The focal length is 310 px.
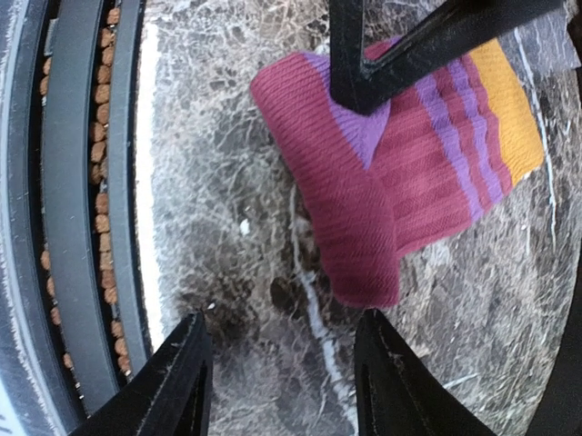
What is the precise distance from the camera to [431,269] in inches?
5.24

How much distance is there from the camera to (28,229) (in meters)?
0.099

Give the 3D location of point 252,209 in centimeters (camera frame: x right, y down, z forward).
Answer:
(-1.1, -0.4, 11.5)

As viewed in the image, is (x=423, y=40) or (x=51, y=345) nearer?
(x=423, y=40)

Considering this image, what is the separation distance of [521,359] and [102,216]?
0.267 metres

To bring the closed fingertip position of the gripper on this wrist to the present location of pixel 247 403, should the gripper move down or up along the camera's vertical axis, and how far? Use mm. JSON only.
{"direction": "down", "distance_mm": 55}

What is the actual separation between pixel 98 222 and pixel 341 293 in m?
0.095

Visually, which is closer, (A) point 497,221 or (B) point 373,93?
(B) point 373,93

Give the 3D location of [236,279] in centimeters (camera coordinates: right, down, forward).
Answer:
(-1.7, 2.3, 11.7)

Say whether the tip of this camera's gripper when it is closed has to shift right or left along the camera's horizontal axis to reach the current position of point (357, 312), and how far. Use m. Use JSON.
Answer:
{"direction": "right", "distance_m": 0.032}

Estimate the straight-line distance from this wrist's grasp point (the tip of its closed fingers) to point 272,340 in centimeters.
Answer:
4.8

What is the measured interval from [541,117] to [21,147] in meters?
0.271

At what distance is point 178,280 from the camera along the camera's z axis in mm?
113

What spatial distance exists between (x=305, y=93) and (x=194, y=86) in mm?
43

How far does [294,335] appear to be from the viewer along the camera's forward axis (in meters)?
0.125

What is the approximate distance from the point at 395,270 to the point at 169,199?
0.268 feet

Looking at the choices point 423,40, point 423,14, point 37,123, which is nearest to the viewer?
point 423,40

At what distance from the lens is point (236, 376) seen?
12.2 centimetres

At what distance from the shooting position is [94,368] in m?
0.110

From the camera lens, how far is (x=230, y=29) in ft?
0.343

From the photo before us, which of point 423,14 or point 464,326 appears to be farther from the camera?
point 464,326

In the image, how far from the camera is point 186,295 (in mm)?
114

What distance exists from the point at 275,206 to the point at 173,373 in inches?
2.94

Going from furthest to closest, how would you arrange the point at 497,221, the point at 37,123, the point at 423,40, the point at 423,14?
the point at 497,221 → the point at 423,14 → the point at 37,123 → the point at 423,40

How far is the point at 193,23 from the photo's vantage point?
0.102m

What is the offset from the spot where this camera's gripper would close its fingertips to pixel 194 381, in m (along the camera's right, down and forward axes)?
(-0.022, 0.009, -0.015)

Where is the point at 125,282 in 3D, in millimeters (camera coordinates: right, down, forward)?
(-61, 25, 109)
